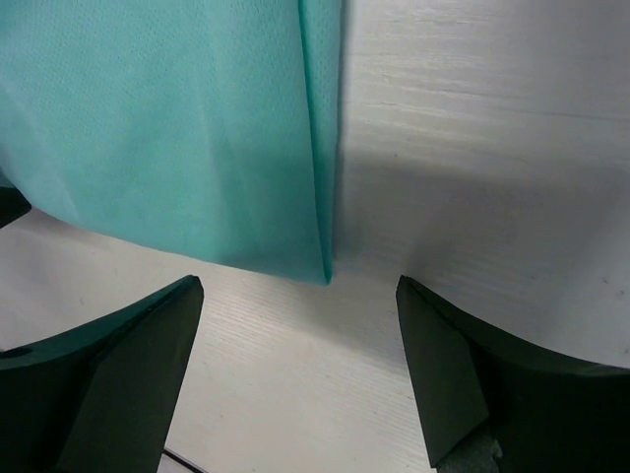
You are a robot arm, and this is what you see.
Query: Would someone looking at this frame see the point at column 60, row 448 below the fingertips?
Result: yes
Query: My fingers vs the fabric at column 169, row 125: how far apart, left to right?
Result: left: 4.8 centimetres
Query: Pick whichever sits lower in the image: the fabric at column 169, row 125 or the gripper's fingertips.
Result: the gripper's fingertips
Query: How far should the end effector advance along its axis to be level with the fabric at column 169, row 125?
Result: about 4.1 centimetres
